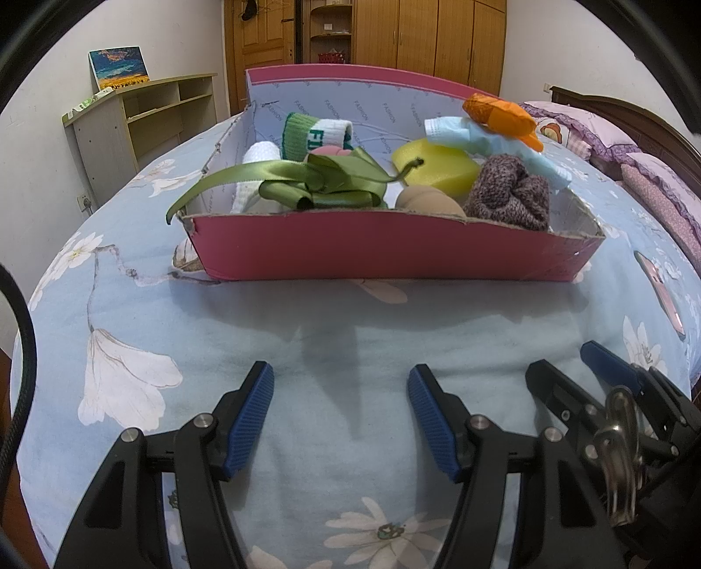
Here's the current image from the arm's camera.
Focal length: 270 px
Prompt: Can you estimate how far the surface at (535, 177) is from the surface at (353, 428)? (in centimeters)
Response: 17.6 centimeters

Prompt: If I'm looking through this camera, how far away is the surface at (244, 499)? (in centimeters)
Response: 7.6 centimeters

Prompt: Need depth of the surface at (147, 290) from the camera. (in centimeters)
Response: 12.6 centimeters

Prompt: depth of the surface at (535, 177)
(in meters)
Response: 0.122 meters

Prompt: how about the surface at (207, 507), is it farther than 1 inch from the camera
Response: Yes

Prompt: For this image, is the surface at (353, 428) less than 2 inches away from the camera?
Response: No

